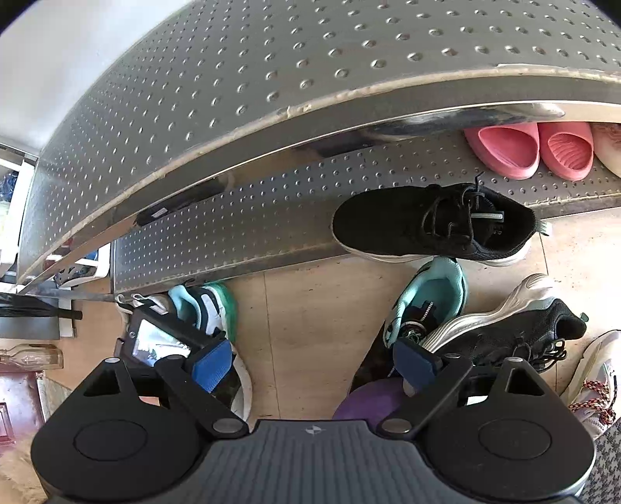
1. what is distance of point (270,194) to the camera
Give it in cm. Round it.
Roughly 43 cm
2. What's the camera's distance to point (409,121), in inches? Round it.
Roughly 5 in
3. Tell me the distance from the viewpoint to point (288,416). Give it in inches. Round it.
Roughly 16 in
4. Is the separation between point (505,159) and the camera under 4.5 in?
No
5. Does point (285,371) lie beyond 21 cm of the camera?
Yes
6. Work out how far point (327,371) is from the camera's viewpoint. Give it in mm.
Roughly 382 mm
